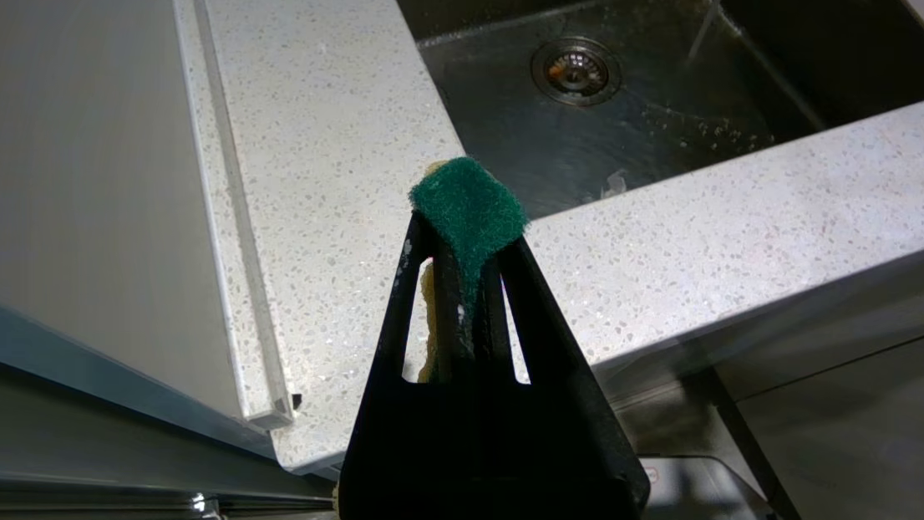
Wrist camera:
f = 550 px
Q: Depth estimate for the drain, please. [cm]
A: 72.3cm
Q: Tell me if the drain is wider than 20cm.
A: nope
